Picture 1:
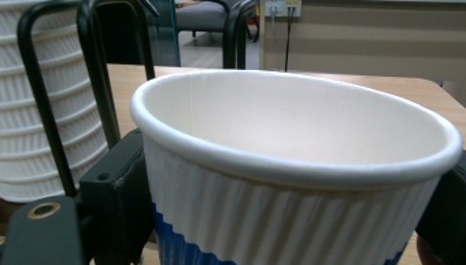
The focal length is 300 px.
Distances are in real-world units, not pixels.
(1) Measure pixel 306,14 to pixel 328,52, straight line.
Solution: Approx. 22 cm
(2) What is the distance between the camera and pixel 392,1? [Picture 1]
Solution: Approx. 128 cm
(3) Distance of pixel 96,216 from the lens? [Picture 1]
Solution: Approx. 7 cm
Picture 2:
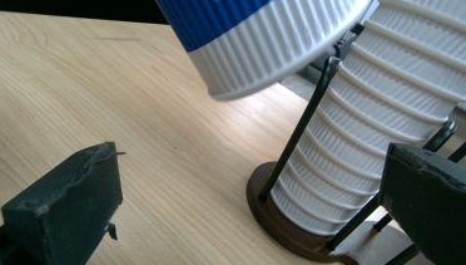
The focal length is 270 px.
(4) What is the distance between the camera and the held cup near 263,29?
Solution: Approx. 9 cm
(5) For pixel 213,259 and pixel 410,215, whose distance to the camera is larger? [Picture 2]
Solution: Pixel 213,259
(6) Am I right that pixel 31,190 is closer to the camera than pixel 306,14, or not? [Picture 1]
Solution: Yes
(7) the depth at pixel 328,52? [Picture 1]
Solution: Approx. 144 cm
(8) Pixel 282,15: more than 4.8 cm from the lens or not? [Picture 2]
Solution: Yes
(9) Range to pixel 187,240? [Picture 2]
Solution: Approx. 18 cm
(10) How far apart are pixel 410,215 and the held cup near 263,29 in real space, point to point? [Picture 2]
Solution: Approx. 7 cm
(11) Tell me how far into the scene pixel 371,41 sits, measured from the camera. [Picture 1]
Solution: Approx. 138 cm
